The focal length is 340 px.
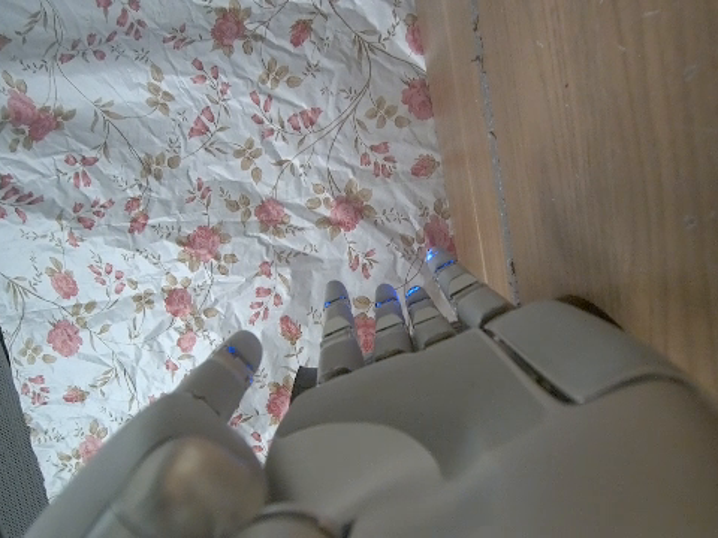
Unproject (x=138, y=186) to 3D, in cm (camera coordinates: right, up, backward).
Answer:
(-36.2, 12.5, -57.7)

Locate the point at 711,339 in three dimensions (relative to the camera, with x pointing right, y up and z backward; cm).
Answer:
(12.4, -2.3, -11.0)

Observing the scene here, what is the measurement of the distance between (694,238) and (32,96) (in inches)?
33.96

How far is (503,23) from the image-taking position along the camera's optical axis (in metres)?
0.23

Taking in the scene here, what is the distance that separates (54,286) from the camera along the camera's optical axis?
613 mm

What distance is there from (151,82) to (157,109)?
37mm

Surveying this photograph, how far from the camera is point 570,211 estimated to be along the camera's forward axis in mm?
187

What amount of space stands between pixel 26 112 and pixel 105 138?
0.508 feet

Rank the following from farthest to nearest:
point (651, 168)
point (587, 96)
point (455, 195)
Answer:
1. point (455, 195)
2. point (587, 96)
3. point (651, 168)

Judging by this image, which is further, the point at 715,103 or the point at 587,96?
the point at 587,96

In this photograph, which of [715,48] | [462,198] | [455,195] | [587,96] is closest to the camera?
[715,48]

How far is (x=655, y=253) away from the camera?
12.9 cm

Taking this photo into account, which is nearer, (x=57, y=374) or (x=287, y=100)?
(x=287, y=100)

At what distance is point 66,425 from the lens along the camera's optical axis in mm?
630

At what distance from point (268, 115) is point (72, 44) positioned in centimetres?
34.2

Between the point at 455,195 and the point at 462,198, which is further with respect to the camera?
the point at 455,195

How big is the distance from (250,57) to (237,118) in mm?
90

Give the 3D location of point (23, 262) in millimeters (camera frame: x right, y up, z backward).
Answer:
(-573, 10, -609)

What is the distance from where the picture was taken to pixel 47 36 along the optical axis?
590mm

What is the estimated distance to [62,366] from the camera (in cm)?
61.7

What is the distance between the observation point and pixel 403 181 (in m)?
0.55

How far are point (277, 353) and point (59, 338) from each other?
1.296ft

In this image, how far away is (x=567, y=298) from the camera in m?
0.21
